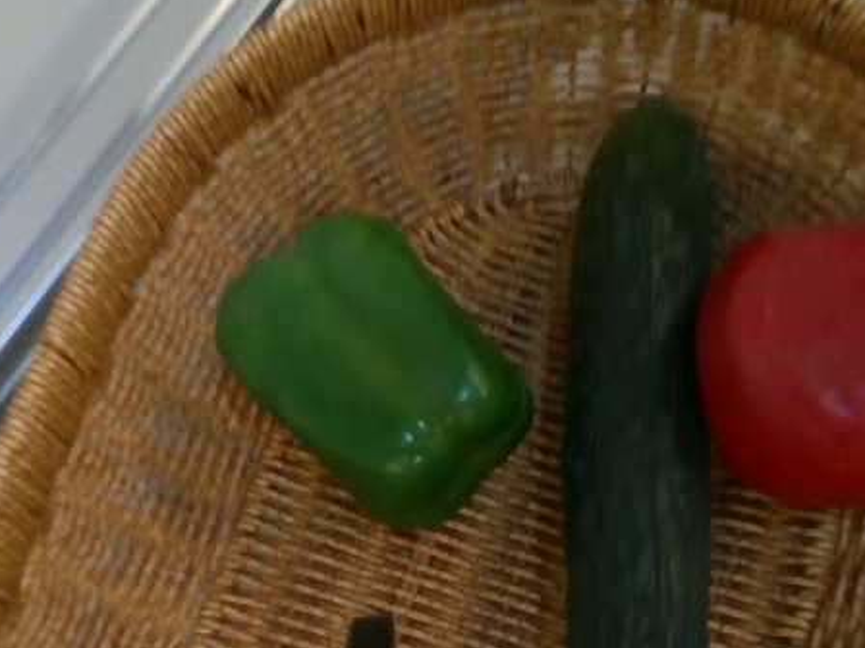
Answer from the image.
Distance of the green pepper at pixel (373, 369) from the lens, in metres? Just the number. 0.307
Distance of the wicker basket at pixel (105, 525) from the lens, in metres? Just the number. 0.343
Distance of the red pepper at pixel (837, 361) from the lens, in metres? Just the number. 0.280
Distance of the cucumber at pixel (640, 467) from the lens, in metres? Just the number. 0.301
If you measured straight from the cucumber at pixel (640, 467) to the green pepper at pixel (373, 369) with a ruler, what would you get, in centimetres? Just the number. 7.4
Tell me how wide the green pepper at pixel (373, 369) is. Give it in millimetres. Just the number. 57
